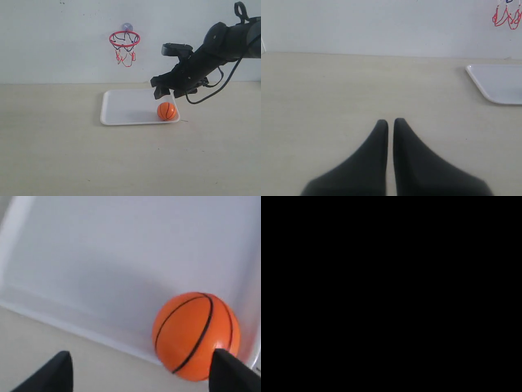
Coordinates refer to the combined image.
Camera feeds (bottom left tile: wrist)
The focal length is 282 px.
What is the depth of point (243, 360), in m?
0.21
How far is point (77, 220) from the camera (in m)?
0.27
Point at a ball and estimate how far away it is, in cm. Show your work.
Position in the image: (195, 336)
Endpoints: (160, 360), (229, 308)
Apparent span = sqrt((229 - 160)**2 + (360 - 308)**2) = 86 px
Physical span ~ 5.3 cm
Distance from the camera = focal length * physical span / apparent span = 282 * 5.3 / 86 = 17.4 cm
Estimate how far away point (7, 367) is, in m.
0.26
